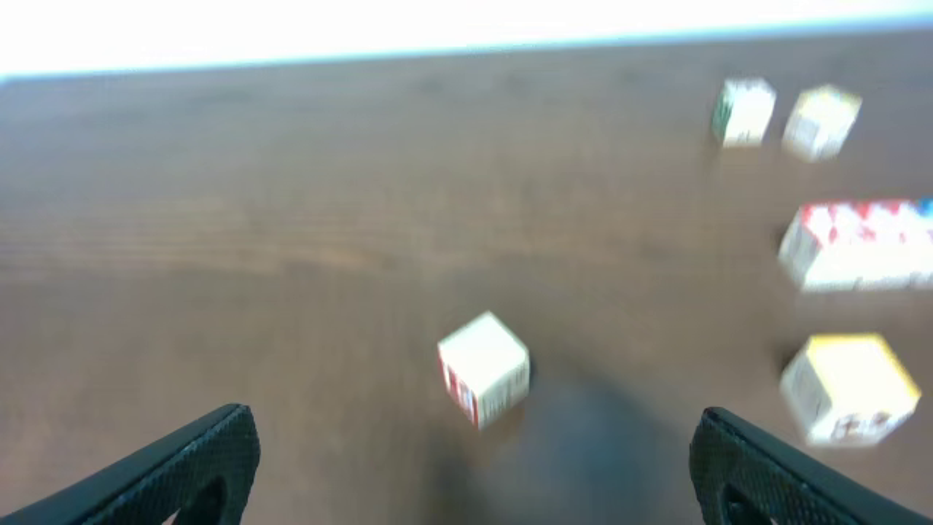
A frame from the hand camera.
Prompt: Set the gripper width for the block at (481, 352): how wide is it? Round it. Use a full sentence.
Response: The block at (481, 352) measures 4 cm across.

